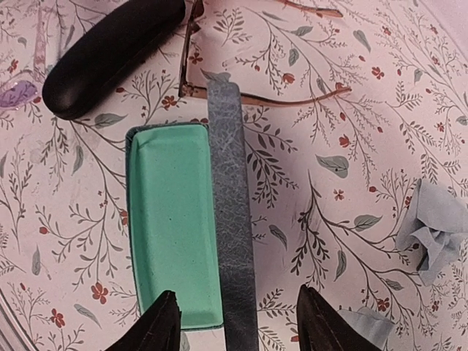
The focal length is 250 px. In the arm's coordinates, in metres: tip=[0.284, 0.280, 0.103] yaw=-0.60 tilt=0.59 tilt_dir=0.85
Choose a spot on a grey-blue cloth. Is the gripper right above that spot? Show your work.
Grey-blue cloth: at (436, 219)
Where the gripper would land: (235, 291)
Gap right in the image ≈ 0.209 m
Gap up in the image ≈ 0.016 m
Image right, in the arm's axes = (cos(yaw), sin(yaw)) = (cos(-0.60), sin(-0.60)) = (0.825, -0.565)
Image up, in the arm's axes = (-sin(yaw), cos(yaw)) = (0.565, 0.825)
Move = gap right × image right + gap up × image up = 0.209 × (0.825, -0.565) + 0.016 × (0.565, 0.825) = (0.181, -0.105) m
Target = tip + move = (0.284, 0.280) + (0.181, -0.105) = (0.465, 0.175) m
Distance to move = √(0.181² + (-0.105)²) = 0.209 m
Lined up (within 0.02 m)? 0.209 ≥ 0.02, so no
